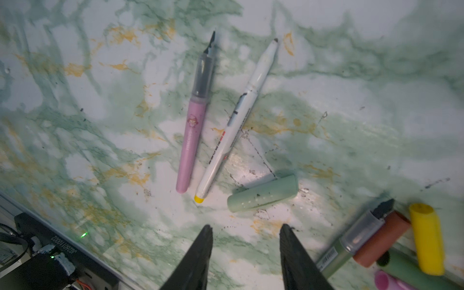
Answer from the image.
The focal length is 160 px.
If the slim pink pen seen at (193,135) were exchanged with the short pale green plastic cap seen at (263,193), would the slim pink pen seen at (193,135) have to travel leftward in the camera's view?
no
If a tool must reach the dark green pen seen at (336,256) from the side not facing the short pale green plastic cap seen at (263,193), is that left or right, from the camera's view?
right
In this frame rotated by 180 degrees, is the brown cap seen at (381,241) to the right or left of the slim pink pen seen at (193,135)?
left
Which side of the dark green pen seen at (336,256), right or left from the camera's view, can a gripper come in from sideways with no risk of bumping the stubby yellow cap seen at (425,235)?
left
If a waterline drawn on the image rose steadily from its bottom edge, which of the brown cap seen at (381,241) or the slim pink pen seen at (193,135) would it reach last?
the slim pink pen
